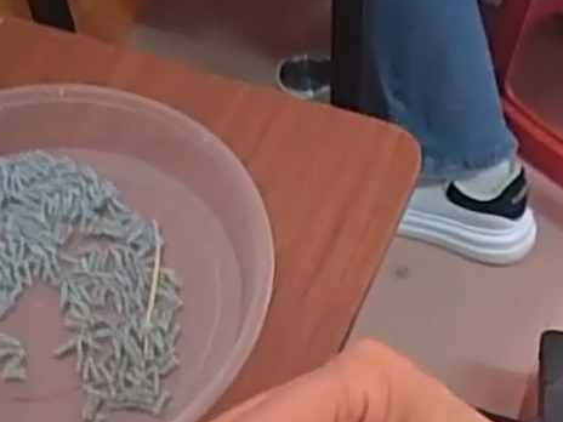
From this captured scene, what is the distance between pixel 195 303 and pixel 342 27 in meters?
0.596

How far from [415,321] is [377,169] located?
57.1 centimetres

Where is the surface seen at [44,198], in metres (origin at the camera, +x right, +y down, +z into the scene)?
(-0.129, -0.007, 0.509)

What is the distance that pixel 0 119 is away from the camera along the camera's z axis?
51.2cm

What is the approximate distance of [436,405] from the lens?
9.96 inches

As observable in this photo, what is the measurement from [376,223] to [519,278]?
25.68 inches

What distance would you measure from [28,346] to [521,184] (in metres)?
0.731

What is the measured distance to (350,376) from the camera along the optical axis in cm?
24.7

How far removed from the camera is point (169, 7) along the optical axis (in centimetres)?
139.3

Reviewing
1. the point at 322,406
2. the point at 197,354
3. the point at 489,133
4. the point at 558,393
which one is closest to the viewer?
the point at 322,406

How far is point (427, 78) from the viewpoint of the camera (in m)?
1.036

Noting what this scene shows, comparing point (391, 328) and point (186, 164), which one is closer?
point (186, 164)

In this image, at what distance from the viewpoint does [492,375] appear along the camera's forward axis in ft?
3.439

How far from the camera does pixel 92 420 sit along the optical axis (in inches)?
16.78

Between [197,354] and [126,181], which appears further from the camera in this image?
[126,181]

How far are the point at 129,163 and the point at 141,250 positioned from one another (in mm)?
61

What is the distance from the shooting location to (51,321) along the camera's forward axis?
460 mm

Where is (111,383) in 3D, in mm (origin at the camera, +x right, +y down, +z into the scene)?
(-81, 83, 437)

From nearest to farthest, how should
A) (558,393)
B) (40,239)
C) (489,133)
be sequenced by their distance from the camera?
1. (40,239)
2. (558,393)
3. (489,133)

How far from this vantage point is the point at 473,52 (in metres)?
1.031

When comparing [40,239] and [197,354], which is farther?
[40,239]

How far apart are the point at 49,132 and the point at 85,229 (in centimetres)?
6.4

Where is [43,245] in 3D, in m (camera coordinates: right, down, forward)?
(-0.125, 0.018, 0.488)
